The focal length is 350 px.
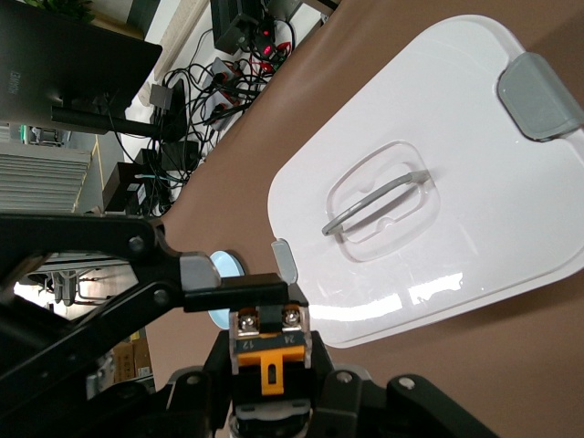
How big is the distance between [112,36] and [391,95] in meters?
0.722

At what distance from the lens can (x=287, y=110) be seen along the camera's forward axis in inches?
26.58

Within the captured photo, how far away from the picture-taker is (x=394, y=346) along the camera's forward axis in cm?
50.6

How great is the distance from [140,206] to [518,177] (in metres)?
1.175

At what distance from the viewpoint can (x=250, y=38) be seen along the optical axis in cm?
74.4

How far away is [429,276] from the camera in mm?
309

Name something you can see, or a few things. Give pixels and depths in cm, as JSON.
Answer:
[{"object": "switch", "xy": [265, 350], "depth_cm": 12.5}]

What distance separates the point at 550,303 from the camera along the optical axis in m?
0.369

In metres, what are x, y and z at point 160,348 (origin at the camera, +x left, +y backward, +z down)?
(0.457, -1.197, 0.435)

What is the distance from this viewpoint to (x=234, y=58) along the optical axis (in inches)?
33.10

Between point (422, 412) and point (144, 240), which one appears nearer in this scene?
point (422, 412)

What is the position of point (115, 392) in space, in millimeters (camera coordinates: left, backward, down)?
(55, -107, 53)

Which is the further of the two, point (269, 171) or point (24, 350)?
point (269, 171)

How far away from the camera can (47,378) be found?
0.408ft

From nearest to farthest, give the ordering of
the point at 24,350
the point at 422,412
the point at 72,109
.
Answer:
the point at 422,412, the point at 24,350, the point at 72,109

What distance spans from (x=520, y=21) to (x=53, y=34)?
84.1 cm

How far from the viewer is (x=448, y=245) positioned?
0.296 m

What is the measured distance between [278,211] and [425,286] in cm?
21.3
